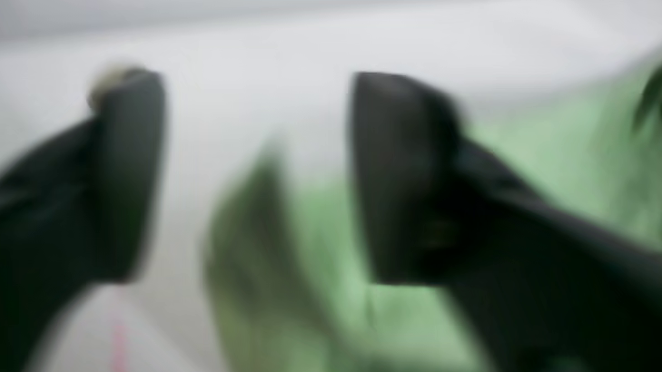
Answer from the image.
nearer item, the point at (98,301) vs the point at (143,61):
the point at (98,301)
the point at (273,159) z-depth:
43.4 cm
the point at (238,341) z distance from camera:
35.1 cm
